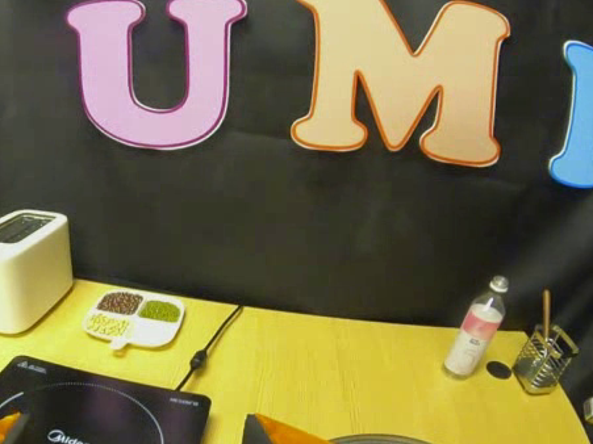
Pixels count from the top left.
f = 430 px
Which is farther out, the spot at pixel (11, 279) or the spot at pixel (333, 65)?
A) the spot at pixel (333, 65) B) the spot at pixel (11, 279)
A) the spot at pixel (333, 65)
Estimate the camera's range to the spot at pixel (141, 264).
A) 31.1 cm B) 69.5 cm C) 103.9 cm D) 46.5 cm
B) 69.5 cm
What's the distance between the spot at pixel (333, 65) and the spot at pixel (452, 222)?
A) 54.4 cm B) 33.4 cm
B) 33.4 cm
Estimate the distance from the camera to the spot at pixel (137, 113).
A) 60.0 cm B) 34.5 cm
A) 60.0 cm
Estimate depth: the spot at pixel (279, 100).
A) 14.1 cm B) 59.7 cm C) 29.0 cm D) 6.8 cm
B) 59.7 cm
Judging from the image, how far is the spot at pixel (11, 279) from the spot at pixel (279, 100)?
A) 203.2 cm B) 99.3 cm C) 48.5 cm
C) 48.5 cm
